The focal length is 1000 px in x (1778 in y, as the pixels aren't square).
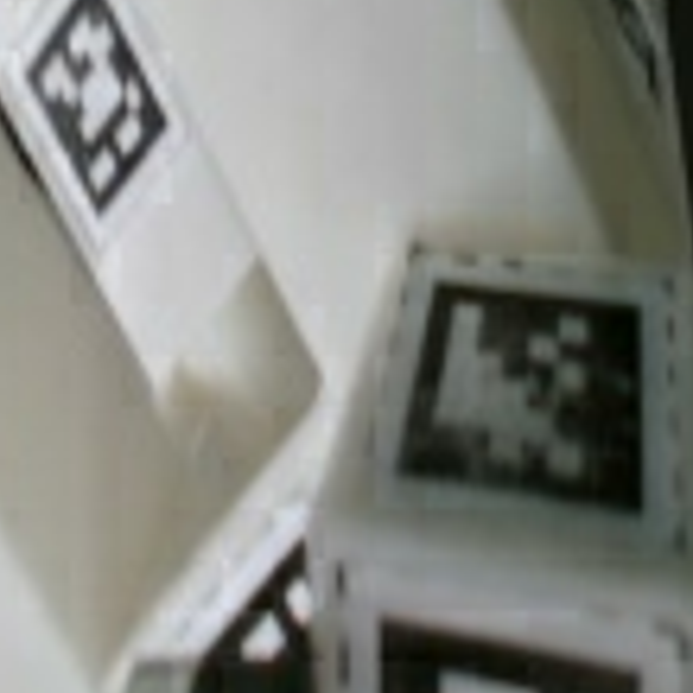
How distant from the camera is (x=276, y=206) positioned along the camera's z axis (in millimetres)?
113

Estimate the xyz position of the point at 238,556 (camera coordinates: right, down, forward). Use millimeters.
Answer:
(-13, 14, 123)

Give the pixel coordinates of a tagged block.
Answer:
[511,543]

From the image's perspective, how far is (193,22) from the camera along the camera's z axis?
0.109 m

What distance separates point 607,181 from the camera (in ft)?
0.360

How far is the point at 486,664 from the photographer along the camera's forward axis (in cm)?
7.3

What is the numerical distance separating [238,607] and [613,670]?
0.203 feet

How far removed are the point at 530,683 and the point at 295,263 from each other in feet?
0.161

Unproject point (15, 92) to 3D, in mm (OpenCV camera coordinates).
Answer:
(-62, -27, 194)

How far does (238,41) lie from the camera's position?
0.108 meters

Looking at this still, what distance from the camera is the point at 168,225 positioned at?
193 millimetres

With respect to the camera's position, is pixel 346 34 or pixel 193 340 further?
pixel 193 340

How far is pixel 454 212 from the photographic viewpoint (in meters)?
0.108

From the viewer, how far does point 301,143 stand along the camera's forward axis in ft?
0.361

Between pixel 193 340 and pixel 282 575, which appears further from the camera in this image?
pixel 193 340
